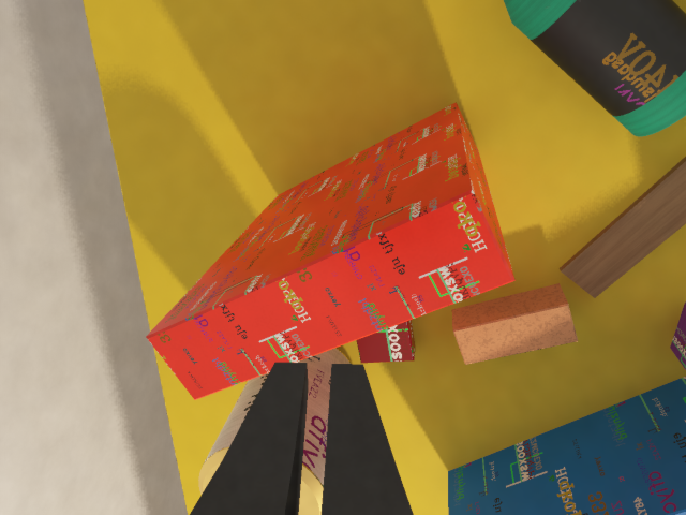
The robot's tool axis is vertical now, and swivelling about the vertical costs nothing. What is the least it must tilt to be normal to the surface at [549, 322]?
0 degrees.
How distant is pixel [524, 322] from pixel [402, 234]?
18.1 centimeters.
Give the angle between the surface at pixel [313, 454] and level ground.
90 degrees.
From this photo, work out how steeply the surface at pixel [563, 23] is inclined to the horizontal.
31 degrees.
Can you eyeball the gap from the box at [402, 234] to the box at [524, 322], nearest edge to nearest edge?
8.7 centimeters.
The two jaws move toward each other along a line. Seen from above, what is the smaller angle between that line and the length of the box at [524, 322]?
23 degrees.
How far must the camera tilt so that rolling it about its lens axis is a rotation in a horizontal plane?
27 degrees.
